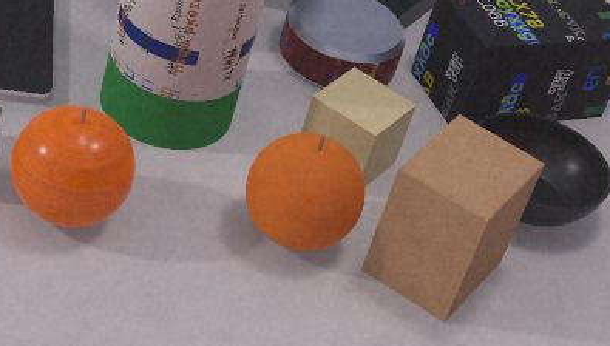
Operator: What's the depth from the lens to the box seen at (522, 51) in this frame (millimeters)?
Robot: 1106 millimetres
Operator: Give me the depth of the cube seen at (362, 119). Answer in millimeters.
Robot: 1034 millimetres
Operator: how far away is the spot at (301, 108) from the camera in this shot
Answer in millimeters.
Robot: 1111 millimetres
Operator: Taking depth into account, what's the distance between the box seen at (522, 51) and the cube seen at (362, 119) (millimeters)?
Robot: 139 millimetres
